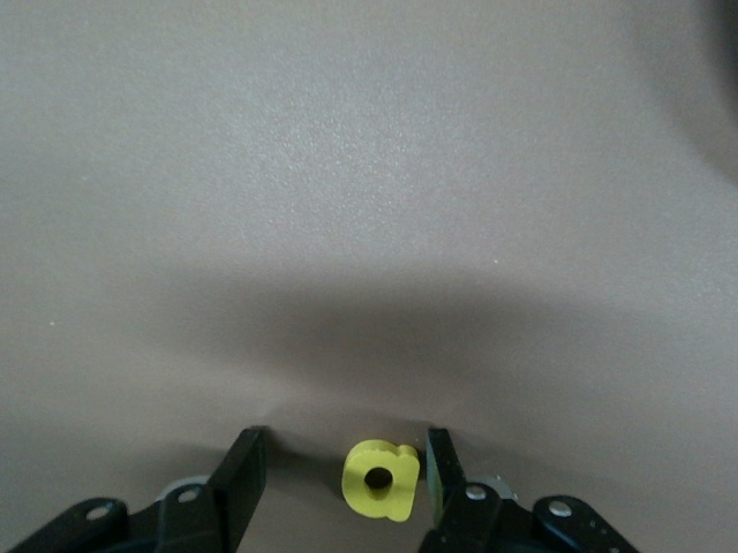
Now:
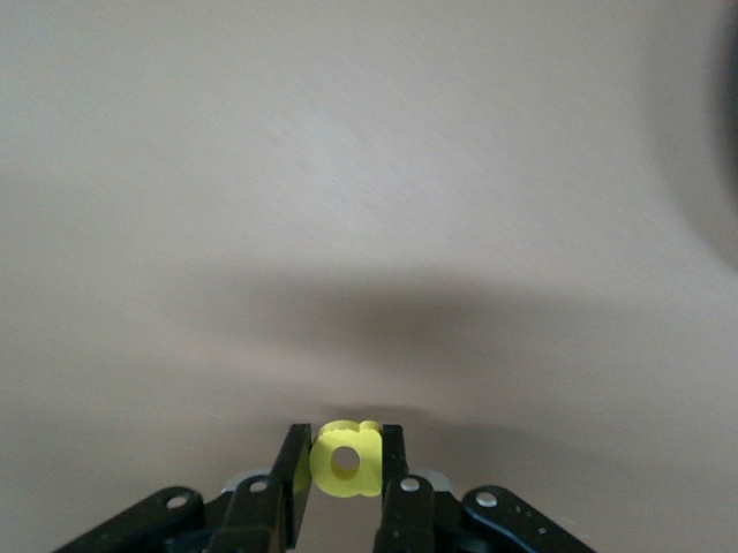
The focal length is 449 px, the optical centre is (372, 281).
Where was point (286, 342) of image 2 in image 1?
[163, 241]
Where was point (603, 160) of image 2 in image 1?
[565, 27]
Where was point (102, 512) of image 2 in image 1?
out of view
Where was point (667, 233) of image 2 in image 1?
[639, 123]
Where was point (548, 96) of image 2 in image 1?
out of view
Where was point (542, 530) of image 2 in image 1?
on the gripper
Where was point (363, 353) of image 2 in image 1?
[259, 258]
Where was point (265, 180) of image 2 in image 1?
[142, 31]
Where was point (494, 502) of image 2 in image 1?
on the gripper
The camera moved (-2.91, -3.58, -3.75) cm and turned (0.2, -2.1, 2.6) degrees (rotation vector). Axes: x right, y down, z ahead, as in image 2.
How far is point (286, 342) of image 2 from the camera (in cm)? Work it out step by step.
In image 1: (163, 241)
Lens distortion: small
With the camera's turn undone = (163, 241) rotated by (-0.2, 2.1, -2.6) degrees = (181, 252)
Shift in x = 181 − 286 = -105 px
Pixels from centre = 181 − 372 = -191 px
Depth = (focal length × move right − pixels from centre × move ahead) / shift = (449 × (-2.91) − (-191) × (-3.75)) / (-105) = (-1306.59 − 716.25) / (-105) = -2022.84 / (-105) = 19.3 cm
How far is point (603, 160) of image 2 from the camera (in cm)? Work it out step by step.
In image 1: (565, 27)
Lens distortion: small
With the camera's turn undone = (565, 27) rotated by (-0.2, 2.1, -2.6) degrees = (572, 16)
Shift in y = 16 − 160 = -144 px
Pixels from centre = 16 − 281 = -265 px
Depth = (focal length × move down − pixels from centre × move ahead) / shift = (449 × (-3.58) − (-265) × (-3.75)) / (-144) = (-1607.42 − 993.75) / (-144) = -2601.17 / (-144) = 18.1 cm
